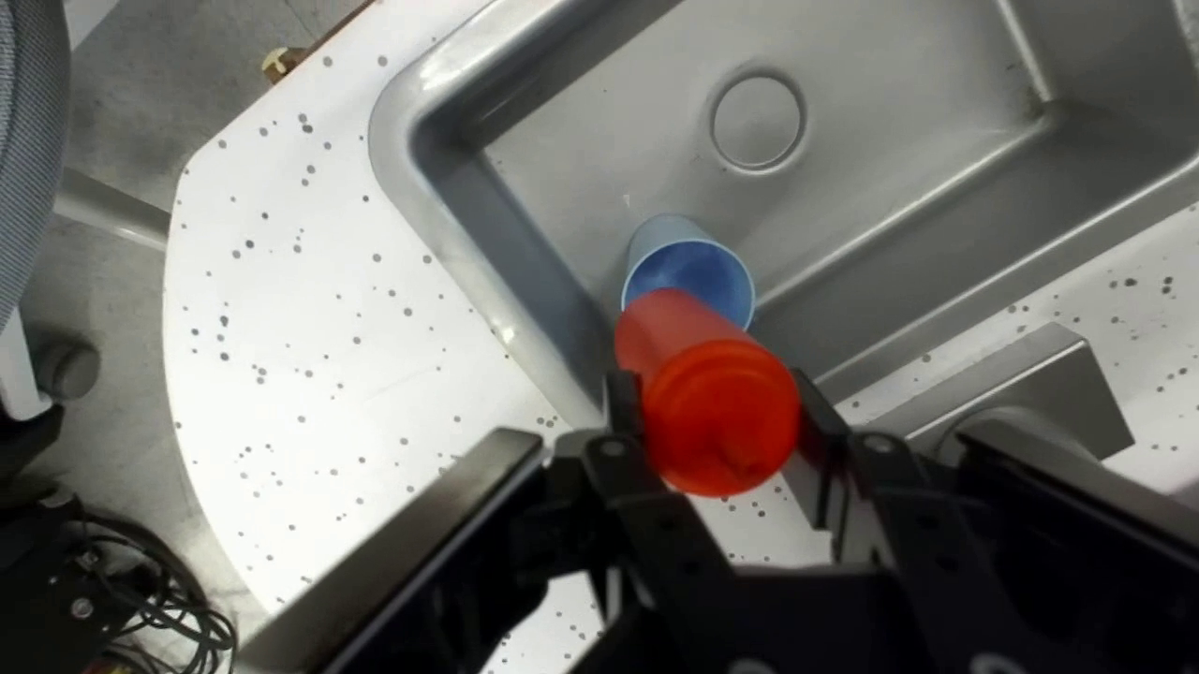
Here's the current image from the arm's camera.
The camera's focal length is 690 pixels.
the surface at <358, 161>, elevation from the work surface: 0 mm
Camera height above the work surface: 240 mm
